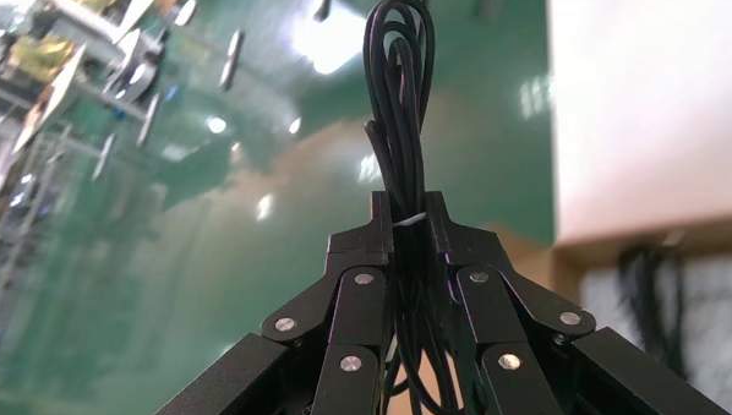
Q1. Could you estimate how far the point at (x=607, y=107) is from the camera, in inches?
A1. It's 20.5 in away.

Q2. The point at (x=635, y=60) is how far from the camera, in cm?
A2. Roughly 51.5 cm.

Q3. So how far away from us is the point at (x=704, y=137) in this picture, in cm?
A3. It's 44.3 cm away.

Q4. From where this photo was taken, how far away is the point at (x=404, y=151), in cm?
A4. 15.4 cm.

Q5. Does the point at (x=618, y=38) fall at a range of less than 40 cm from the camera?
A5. nope

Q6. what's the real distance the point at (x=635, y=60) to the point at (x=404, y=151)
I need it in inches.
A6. About 18.1 in, straight-line.

